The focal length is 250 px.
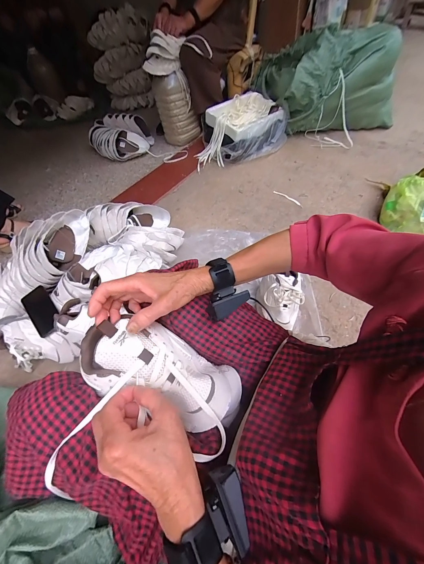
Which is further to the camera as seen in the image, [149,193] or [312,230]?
[149,193]

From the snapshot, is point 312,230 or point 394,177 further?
point 394,177

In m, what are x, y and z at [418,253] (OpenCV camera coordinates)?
(0.208, -0.028, 0.253)

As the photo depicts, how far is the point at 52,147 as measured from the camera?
5.334 feet

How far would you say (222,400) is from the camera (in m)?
0.339

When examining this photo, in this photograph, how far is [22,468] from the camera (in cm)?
32.8

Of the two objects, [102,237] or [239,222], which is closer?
[102,237]

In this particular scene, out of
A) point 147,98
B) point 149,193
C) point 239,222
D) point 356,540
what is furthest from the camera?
point 147,98

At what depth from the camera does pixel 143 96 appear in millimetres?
1774

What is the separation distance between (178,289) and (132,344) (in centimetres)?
9.5

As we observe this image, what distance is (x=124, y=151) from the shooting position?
1380 mm

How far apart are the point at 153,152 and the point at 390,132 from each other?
1.372m

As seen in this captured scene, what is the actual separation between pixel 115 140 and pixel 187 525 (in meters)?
1.572

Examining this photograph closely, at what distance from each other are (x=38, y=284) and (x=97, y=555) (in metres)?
0.674

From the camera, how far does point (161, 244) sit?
891 millimetres

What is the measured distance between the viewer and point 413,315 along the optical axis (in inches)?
9.32

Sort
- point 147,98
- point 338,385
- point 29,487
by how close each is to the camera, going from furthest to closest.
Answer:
point 147,98, point 29,487, point 338,385

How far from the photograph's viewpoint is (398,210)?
3.152 ft

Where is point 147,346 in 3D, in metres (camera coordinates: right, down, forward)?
(-0.088, 0.088, 0.342)

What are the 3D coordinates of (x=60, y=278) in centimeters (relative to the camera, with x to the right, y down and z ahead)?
(-46.0, -1.1, 76.6)

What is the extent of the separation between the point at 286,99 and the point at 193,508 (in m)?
1.561

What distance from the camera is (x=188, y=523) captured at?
22.7 cm

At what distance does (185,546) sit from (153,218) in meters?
0.996
